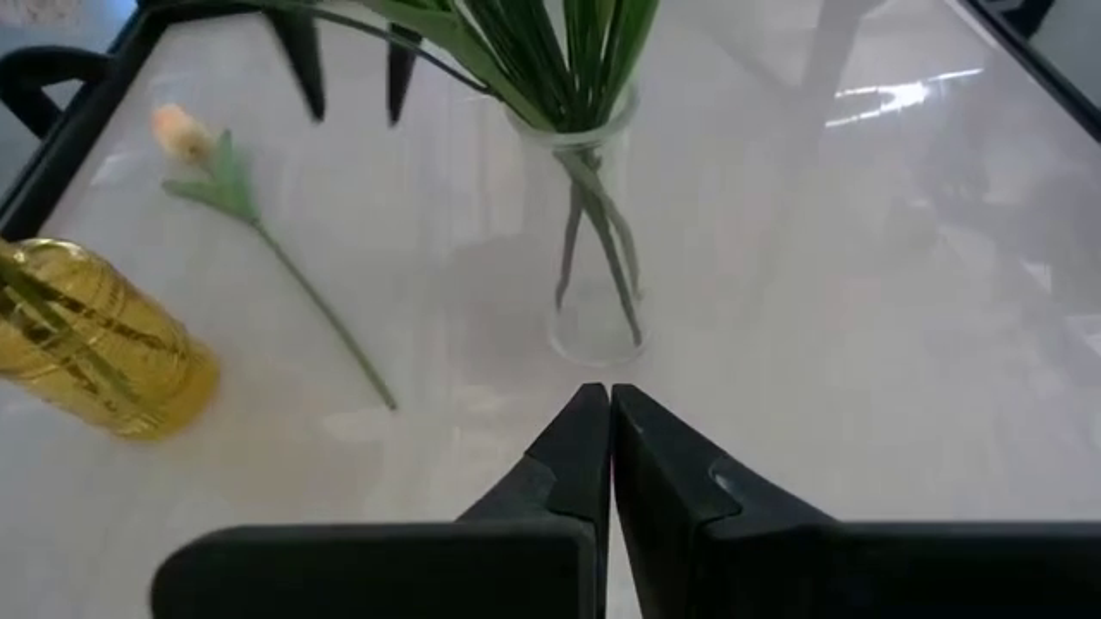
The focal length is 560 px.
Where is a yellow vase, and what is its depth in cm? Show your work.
Pixel: (95, 351)
Endpoints: (57, 407), (127, 281)
Size in the image = sqrt((127 - 57)^2 + (407 - 281)^2) = 144 px
Real size: about 7.2 cm
Depth = focal length * real size / size in the image = 560 * 7.2 / 144 = 28.0 cm
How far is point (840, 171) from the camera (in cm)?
37.0
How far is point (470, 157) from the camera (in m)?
0.41
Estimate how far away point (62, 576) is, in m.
0.27
